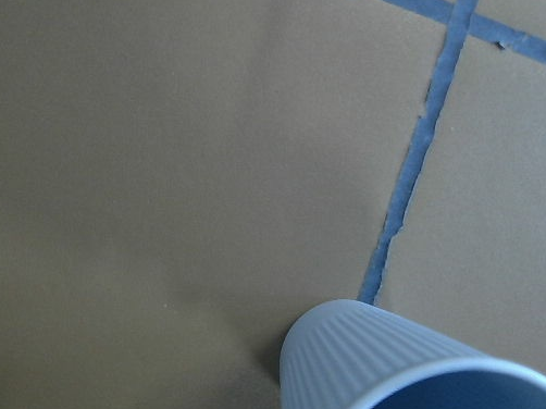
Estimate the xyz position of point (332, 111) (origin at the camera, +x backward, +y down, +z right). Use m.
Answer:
(-0.221, -0.041, 0.026)

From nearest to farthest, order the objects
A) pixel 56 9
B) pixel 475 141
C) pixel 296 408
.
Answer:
1. pixel 296 408
2. pixel 56 9
3. pixel 475 141

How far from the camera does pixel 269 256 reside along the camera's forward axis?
22.2 centimetres

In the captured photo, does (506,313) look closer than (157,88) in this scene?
No

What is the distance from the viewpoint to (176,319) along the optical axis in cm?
21.8

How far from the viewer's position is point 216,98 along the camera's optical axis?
21.4 cm

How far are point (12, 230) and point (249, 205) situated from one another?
0.320 feet

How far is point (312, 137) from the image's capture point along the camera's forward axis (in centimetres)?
22.1

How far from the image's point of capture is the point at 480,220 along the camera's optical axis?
0.234 metres

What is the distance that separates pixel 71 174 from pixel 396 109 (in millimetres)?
142

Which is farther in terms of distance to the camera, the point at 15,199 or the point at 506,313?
the point at 506,313

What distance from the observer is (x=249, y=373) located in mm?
224

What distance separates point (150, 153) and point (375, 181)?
9.9cm

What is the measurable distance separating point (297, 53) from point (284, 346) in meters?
0.126

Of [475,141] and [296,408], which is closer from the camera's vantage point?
[296,408]

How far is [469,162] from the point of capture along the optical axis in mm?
232

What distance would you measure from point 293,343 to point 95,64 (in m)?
0.139

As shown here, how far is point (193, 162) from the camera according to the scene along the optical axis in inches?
8.44

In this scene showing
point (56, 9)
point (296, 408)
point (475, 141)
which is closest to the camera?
point (296, 408)

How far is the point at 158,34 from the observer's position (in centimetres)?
20.8

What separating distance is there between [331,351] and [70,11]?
0.166m

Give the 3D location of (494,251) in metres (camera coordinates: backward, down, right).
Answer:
(-0.237, 0.022, 0.103)

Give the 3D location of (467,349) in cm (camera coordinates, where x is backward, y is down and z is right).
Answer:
(-14.1, 4.0, 5.4)
